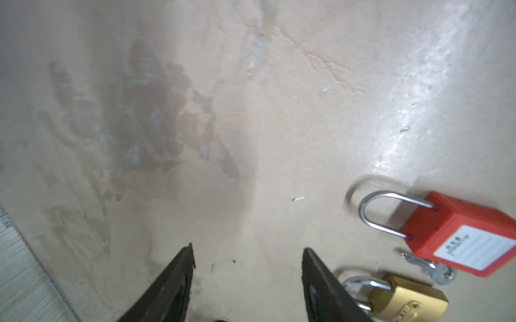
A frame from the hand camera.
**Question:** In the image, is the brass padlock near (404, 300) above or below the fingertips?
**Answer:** The brass padlock near (404, 300) appears below the fingertips in the image.

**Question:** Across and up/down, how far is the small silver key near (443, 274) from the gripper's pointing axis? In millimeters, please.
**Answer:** It's 154 mm right and 53 mm down in the gripper's frame.

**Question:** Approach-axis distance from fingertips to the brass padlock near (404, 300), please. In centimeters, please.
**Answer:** It's 1.9 cm.

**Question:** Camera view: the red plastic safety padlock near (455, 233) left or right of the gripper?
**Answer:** Right!

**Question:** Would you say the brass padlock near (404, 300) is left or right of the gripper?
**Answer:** Right for the brass padlock near (404, 300).

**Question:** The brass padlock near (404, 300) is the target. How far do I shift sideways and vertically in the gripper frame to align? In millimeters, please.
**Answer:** The alignment correction needed for the brass padlock near (404, 300) in the tool frame is 128 mm right and 76 mm down.

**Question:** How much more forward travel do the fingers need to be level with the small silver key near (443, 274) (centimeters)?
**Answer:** Something like 2.4 cm.

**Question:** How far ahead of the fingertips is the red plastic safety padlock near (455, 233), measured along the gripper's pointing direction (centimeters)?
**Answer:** That'd be 1.5 cm.

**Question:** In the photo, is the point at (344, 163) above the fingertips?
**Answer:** Yes.

